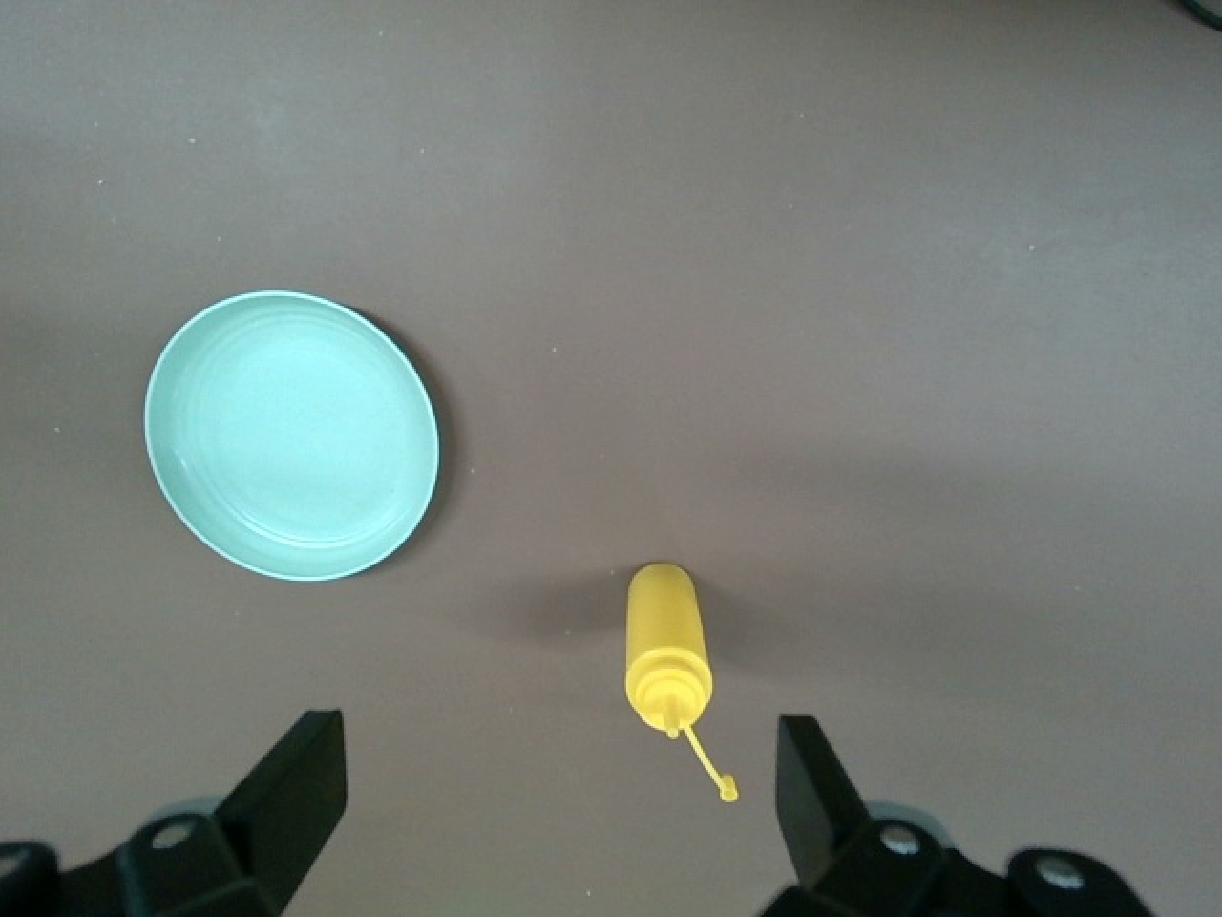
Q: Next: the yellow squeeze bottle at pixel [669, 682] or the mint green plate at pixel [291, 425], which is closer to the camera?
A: Pretty sure it's the yellow squeeze bottle.
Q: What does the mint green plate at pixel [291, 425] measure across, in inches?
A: 7.8 inches, roughly.
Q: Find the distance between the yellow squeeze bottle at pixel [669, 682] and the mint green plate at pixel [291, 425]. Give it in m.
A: 0.314 metres
